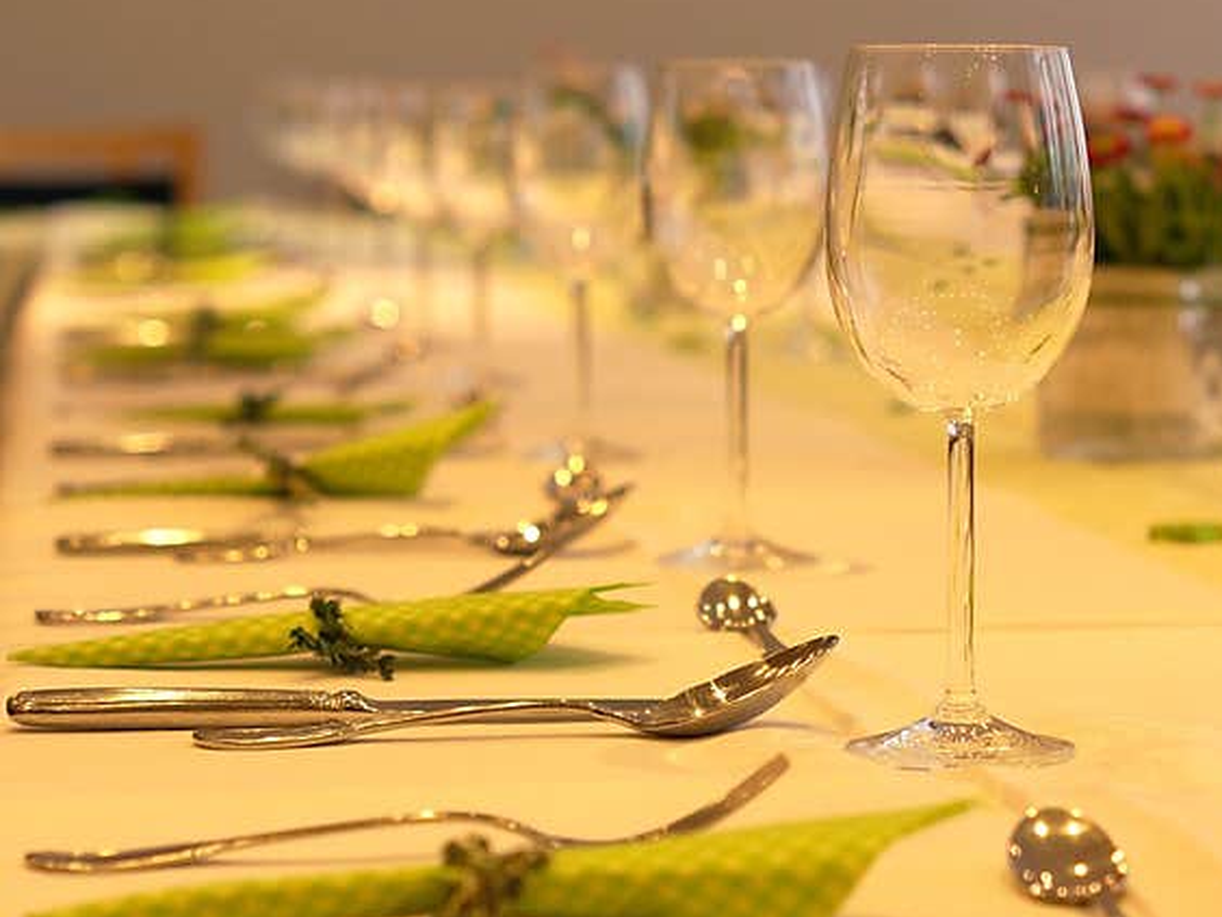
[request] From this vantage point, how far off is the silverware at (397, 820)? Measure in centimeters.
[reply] 86.2 centimeters
